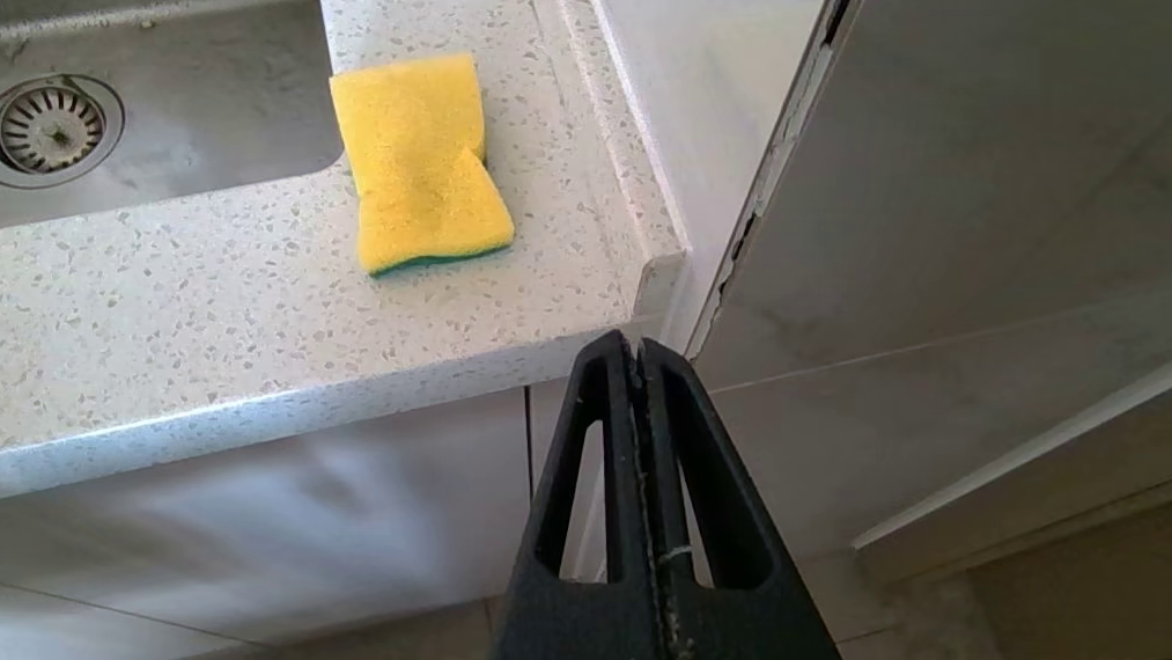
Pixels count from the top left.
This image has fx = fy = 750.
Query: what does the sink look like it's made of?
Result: The sink appears to be made of stainless steel.
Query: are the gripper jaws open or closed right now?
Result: closed, tips together
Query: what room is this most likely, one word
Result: Kitchen
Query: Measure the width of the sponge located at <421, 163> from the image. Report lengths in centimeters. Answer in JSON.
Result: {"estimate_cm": 5.5}
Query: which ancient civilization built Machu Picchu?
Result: Machu Picchu was built by the Inca in the 15th century.
